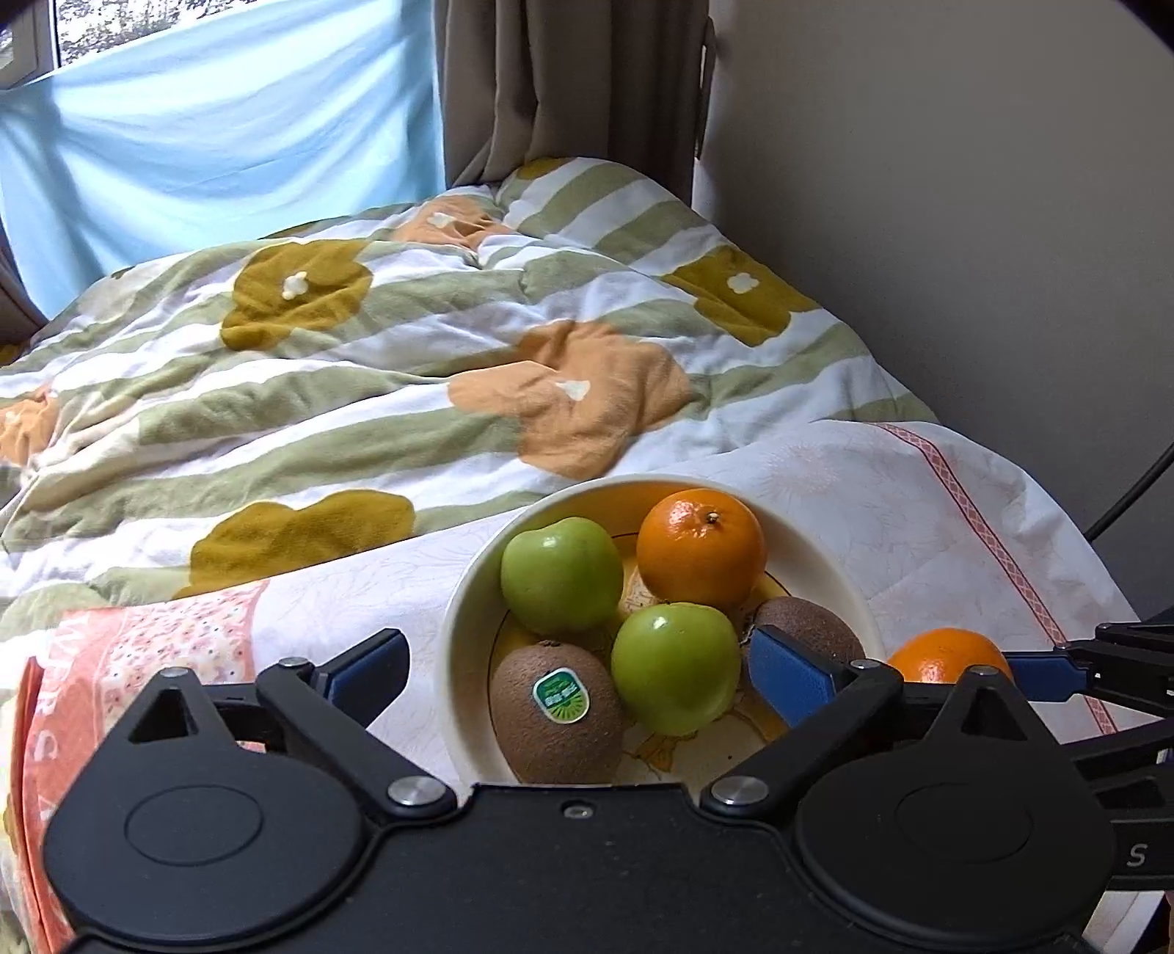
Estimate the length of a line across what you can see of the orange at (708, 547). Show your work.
Physical span ≈ 6.1 cm
Edges: (638, 538), (766, 556)
Span in pixels = √((766 - 638)² + (556 - 538)²) = 129 px
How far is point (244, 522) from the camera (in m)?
0.51
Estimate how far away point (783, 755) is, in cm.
6.9
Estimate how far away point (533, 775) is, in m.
0.19
